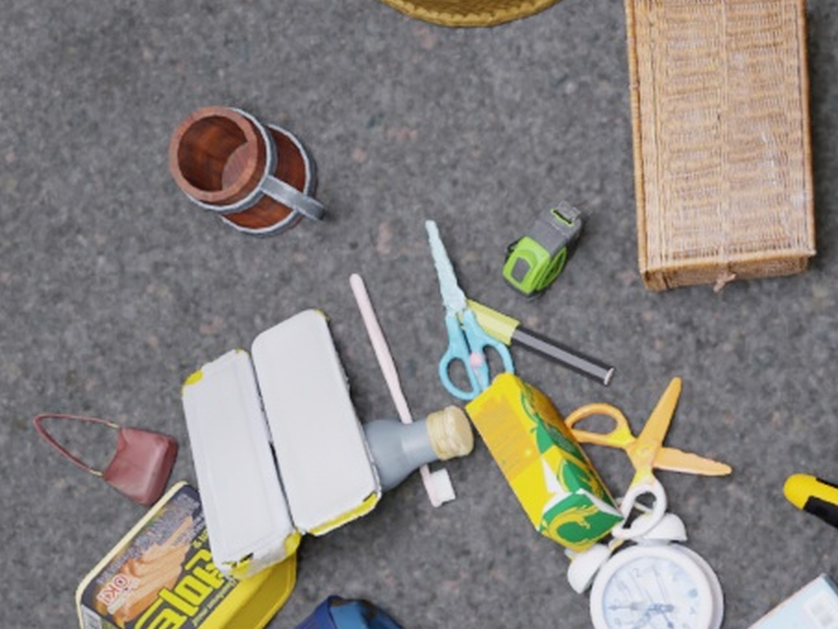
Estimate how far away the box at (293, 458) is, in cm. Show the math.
Edges: (220, 355), (283, 558)
True span across the view ≈ 14.9 cm
Span in pixels = √((283 − 220)² + (558 − 355)²) = 213 px
Focal length ≈ 1700 px
Depth = focal length × true span ÷ span in pixels = 1700 × 14.9 ÷ 213 = 118.9 cm
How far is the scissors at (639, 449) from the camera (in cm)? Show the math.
Edges: (608, 403), (662, 538)
True span across the view ≈ 10.0 cm
Span in pixels = √((662 − 608)² + (538 − 403)²) = 145 px
Depth = focal length × true span ÷ span in pixels = 1700 × 10.0 ÷ 145 = 117.2 cm
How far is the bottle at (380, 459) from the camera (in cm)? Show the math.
Edges: (285, 493), (472, 445)
True span across the view ≈ 13.6 cm
Span in pixels = √((472 − 285)² + (493 − 445)²) = 193 px
Depth = focal length × true span ÷ span in pixels = 1700 × 13.6 ÷ 193 = 119.8 cm
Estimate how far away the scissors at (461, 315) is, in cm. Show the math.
Edges: (425, 222), (513, 373)
True span across the view ≈ 12.4 cm
Span in pixels = √((513 − 425)² + (373 − 222)²) = 175 px
Depth = focal length × true span ÷ span in pixels = 1700 × 12.4 ÷ 175 = 120.5 cm
